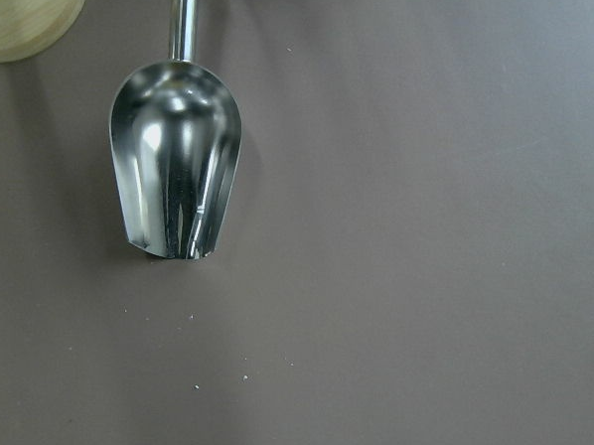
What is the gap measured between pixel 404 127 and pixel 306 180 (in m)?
0.088

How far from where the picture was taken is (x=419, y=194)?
36.3 centimetres

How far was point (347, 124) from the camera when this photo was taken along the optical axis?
0.366 meters

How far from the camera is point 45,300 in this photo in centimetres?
37.1

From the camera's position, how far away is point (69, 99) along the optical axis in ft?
1.225

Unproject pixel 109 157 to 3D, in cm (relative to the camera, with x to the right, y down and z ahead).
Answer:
(-15.2, -5.3, 37.2)

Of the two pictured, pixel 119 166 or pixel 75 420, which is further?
pixel 75 420

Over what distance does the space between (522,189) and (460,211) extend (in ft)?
0.169

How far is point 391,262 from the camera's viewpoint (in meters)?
0.363

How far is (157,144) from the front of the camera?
34.0cm

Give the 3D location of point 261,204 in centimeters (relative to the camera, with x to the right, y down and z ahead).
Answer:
(-2.8, -1.5, 36.8)

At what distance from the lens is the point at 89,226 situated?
0.371 m

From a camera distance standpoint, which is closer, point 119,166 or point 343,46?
point 119,166

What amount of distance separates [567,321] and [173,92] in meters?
0.346

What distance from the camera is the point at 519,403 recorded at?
358mm

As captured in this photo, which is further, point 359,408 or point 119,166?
point 359,408

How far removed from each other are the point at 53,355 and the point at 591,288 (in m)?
0.430

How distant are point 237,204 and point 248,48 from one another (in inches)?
4.96

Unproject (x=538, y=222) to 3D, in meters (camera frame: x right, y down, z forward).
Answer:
(0.189, 0.000, 0.360)

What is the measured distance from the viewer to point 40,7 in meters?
0.363

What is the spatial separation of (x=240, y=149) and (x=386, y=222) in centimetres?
13.0
